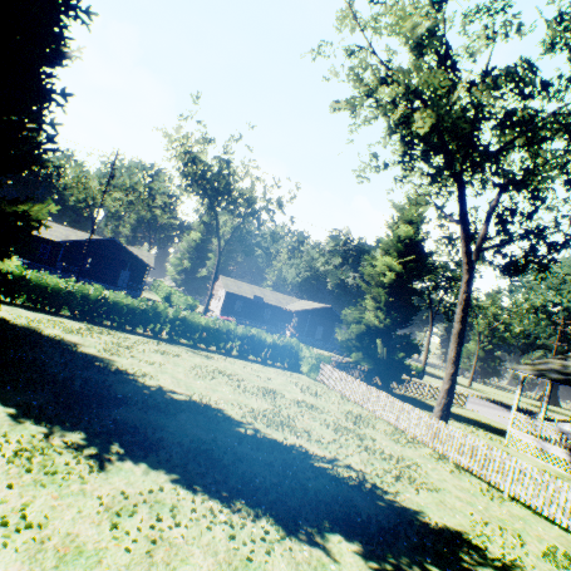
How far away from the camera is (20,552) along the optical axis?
5222mm

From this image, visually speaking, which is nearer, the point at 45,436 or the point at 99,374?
the point at 45,436

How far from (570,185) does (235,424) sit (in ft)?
52.5

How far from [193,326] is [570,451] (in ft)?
76.5

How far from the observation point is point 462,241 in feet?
66.3

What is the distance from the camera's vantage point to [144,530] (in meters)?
6.49

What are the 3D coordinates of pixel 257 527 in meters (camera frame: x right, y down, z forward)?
(-0.54, 4.56, 7.60)

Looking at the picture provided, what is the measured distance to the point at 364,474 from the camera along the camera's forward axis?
39.6ft

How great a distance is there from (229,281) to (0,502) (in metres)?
59.6

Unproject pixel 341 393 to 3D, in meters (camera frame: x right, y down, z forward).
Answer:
(3.36, 6.55, 24.63)

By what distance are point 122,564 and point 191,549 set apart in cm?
115

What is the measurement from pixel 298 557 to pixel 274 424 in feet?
24.7

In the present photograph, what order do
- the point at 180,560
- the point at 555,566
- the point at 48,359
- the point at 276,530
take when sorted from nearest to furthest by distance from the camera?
the point at 180,560
the point at 276,530
the point at 555,566
the point at 48,359

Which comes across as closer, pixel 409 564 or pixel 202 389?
pixel 409 564

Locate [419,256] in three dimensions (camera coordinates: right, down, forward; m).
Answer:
(10.71, -2.31, 32.76)

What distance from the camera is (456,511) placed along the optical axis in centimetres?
1156

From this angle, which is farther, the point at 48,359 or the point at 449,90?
the point at 449,90

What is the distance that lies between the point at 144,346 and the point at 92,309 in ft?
18.4

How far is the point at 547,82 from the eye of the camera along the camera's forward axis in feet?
59.6

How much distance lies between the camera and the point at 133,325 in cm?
2548

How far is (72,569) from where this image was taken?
17.2ft

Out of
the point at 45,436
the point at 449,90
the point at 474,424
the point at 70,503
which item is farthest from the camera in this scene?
the point at 474,424

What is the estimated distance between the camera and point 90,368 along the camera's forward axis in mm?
14511
